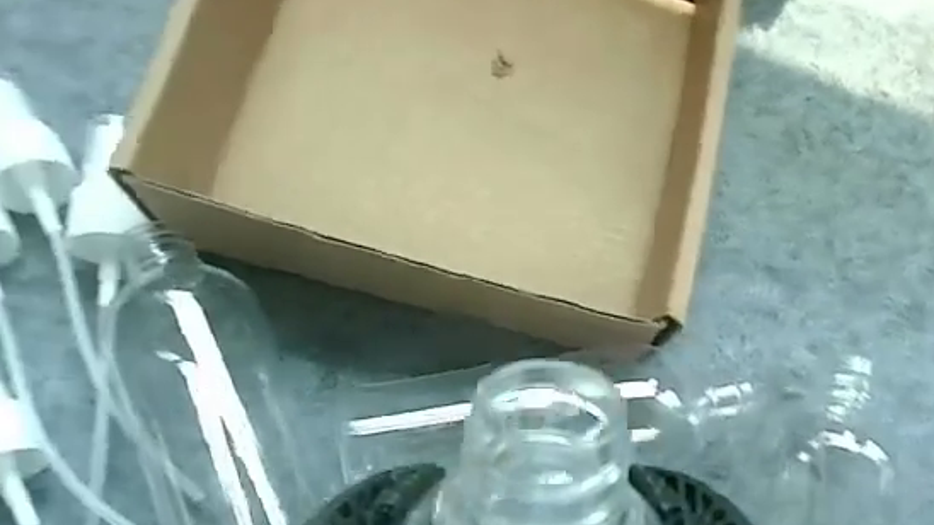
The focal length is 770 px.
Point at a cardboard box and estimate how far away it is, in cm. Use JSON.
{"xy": [452, 120], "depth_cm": 25.6}
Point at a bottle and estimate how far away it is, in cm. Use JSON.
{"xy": [188, 341], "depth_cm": 22.5}
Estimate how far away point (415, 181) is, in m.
0.25
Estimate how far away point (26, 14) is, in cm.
25.2
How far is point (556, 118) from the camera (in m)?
0.26
